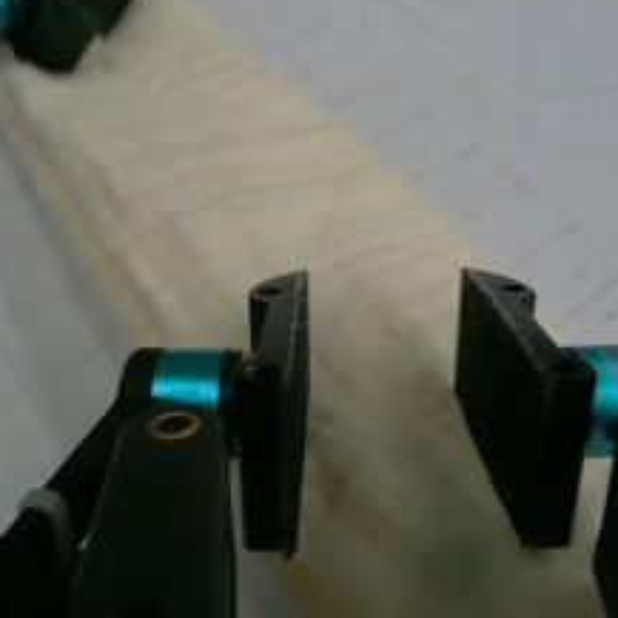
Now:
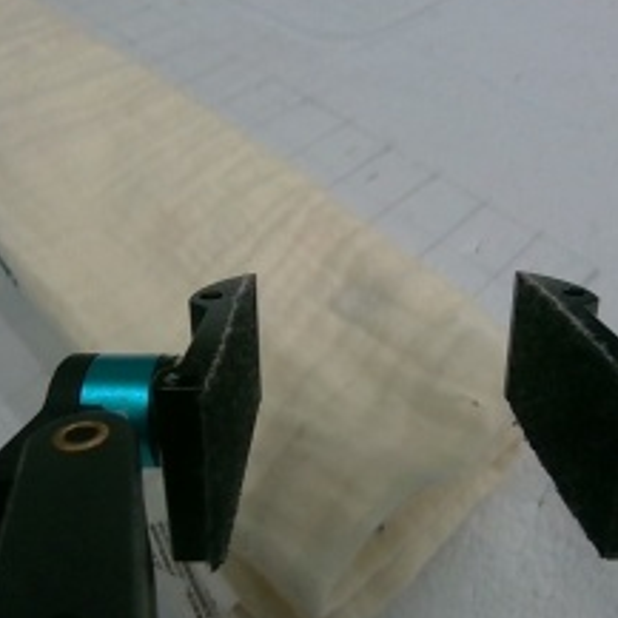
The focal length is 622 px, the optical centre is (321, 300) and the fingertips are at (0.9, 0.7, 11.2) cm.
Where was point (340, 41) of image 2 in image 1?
[552, 98]
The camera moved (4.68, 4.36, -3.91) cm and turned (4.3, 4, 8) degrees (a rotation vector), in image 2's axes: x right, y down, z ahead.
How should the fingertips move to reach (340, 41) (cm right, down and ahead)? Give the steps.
In image 1: (552, 98)
Lens distortion: small
With the camera's turn undone = (552, 98) rotated by (-4.3, -4, -8) degrees = (474, 126)
Disparity in x = 474 - 340 = 134 px
Pixels from centre = 474 - 321 = 153 px
Depth = (focal length · move right - pixels from centre · move ahead) / disparity = (622 · 4.68 - 153 · (-3.91)) / 134 = (2910.96 - (-598.23)) / 134 = 3509.19 / 134 = 26.2 cm
Right of the camera = (x - centre x) · depth / focal length = (340 - 321) · 26.2 / 622 = 0.8 cm
Down from the camera = (y - centre y) · depth / focal length = (41 - 300) · 26.2 / 622 = -10.9 cm
From the fingertips = (right, down, depth) - fingertips = (0.8, -10.9, 26.2) - (0.9, 0.7, 11.2) = (-0.1, -11.6, 15.0) cm
Would closing now pinch that exact spot? no
